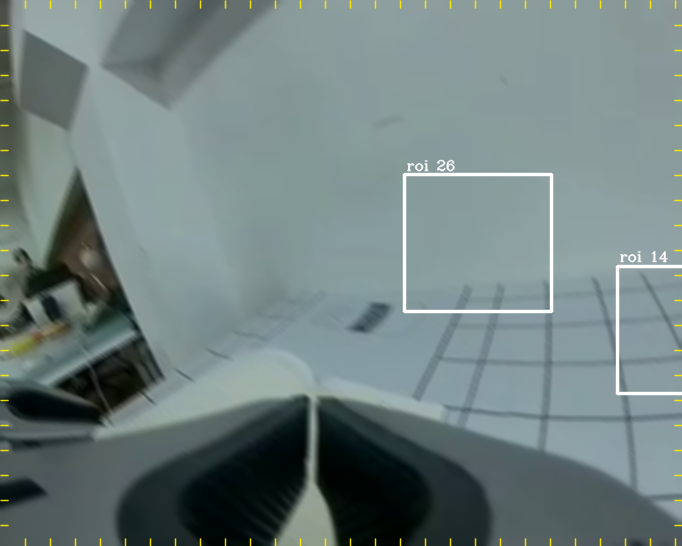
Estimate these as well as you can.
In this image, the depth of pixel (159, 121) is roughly 68.1 centimeters.
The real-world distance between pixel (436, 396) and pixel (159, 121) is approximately 88.5 centimeters.
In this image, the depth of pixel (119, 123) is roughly 59.9 centimeters.
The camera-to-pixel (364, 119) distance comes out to 45.4 centimeters.
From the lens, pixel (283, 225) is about 64.2 centimeters away.
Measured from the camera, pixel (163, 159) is 69.3 centimeters away.
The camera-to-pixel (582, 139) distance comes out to 31.3 centimeters.
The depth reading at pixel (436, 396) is 28.5 centimeters.
